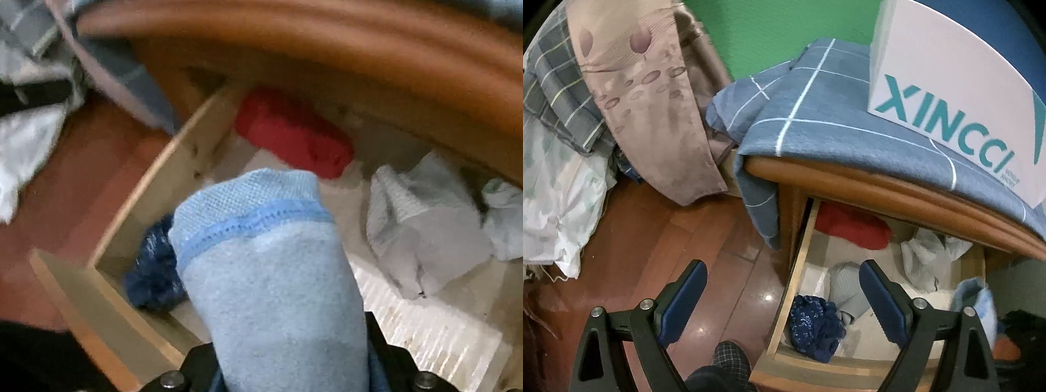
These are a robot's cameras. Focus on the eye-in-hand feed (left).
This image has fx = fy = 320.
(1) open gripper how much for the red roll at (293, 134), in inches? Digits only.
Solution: 2.3
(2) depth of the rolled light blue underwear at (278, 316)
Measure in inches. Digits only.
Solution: 3.2
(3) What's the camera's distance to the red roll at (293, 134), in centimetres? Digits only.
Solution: 27.2
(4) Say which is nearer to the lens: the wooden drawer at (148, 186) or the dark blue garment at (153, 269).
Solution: dark blue garment
